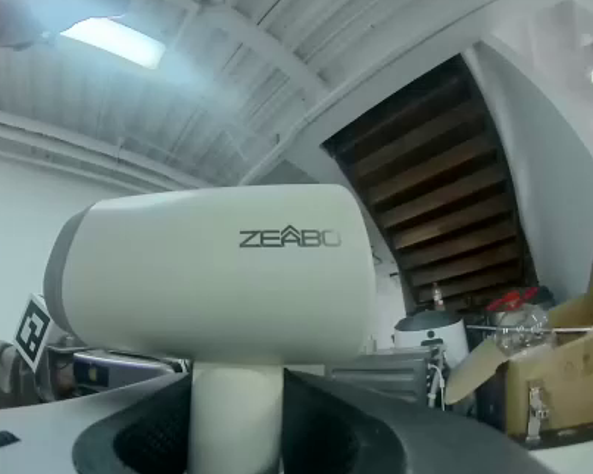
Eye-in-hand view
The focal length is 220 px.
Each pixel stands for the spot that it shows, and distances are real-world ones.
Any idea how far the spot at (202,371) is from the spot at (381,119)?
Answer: 2040 millimetres
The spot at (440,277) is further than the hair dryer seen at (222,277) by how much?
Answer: 2252 millimetres
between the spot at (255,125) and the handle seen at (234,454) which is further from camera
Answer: the spot at (255,125)
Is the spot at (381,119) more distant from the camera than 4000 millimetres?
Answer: no
